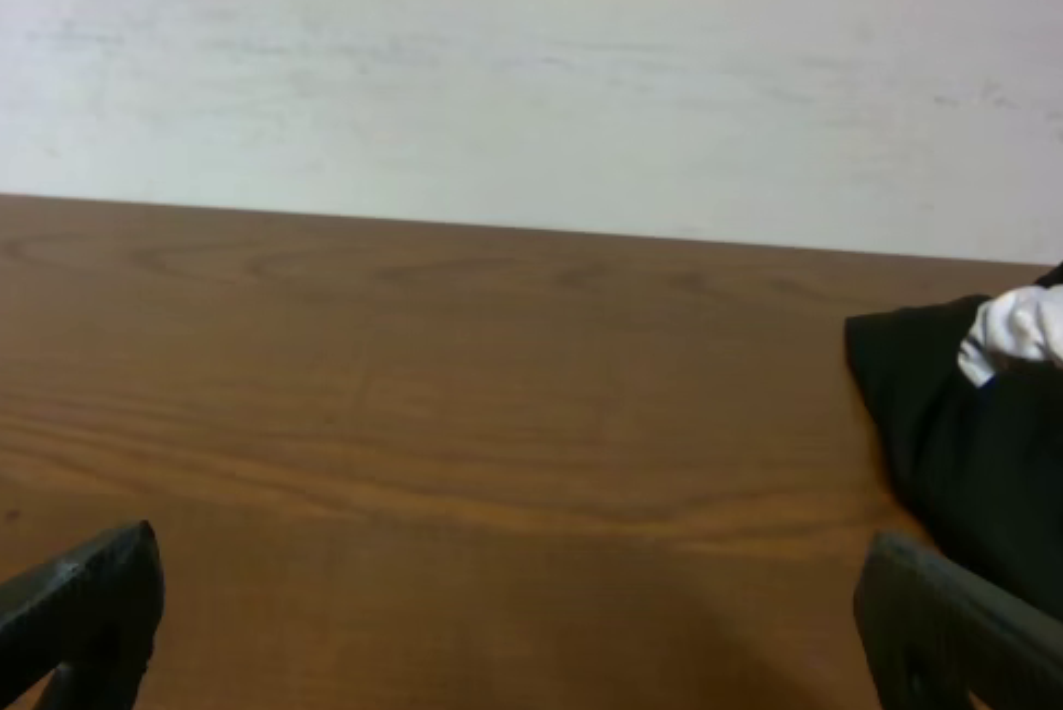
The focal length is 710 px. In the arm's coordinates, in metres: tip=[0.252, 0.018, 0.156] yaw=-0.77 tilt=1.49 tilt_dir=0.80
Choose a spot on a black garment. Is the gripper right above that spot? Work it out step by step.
Black garment: pixel (1050, 477)
Where the gripper would land: below the picture
Gap right in the picture ≈ 0.240 m
Gap up in the picture ≈ 0.179 m
Picture right, in the arm's axes = (cos(yaw), sin(yaw)) = (cos(-0.77), sin(-0.77)) = (0.718, -0.696)
Picture up, in the arm's axes = (-sin(yaw), cos(yaw)) = (0.696, 0.718)
Move = gap right × picture right + gap up × picture up = 0.240 × (0.718, -0.696) + 0.179 × (0.696, 0.718) = (0.297, -0.039) m
Goal = tip + move = (0.252, 0.018) + (0.297, -0.039) = (0.549, -0.021) m
Length of the move = √(0.297² + (-0.039)²) = 0.300 m
Lined up (within 0.02 m)? 0.300 ≥ 0.02, so no
